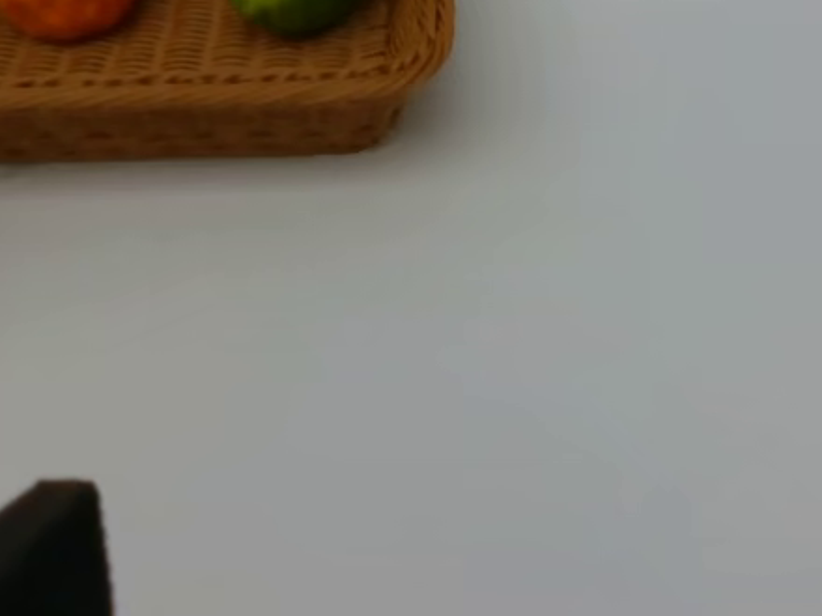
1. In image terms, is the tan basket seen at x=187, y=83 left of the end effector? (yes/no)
Yes.
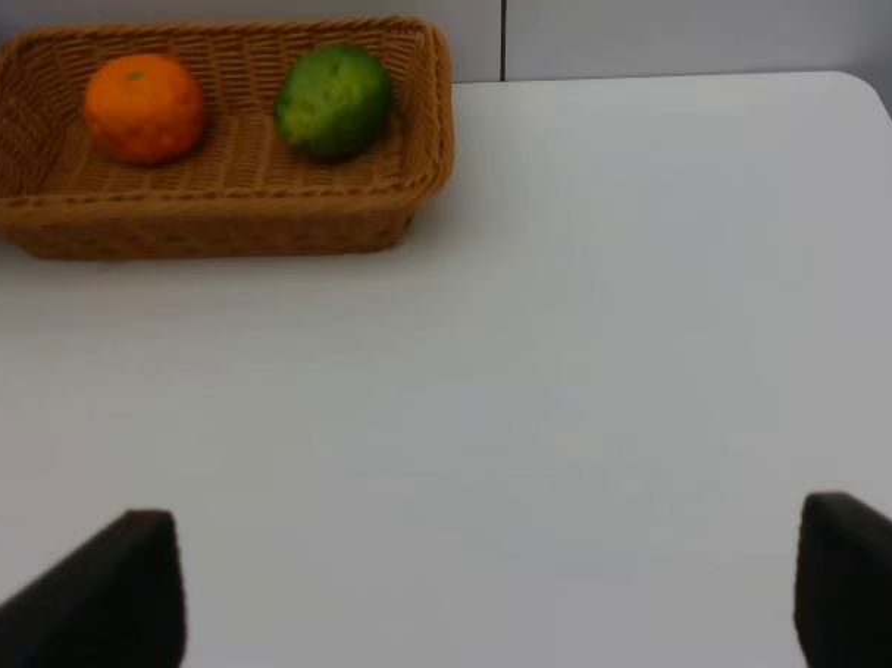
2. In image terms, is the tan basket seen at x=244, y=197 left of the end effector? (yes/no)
Yes.
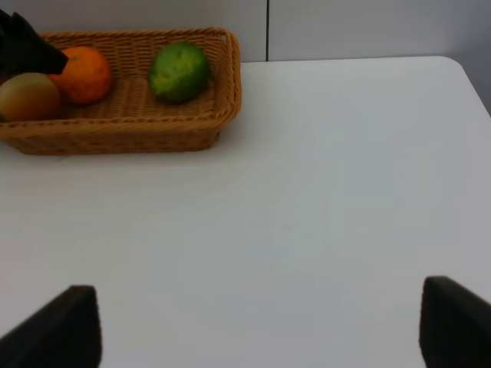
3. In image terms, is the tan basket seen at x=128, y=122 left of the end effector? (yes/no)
Yes.
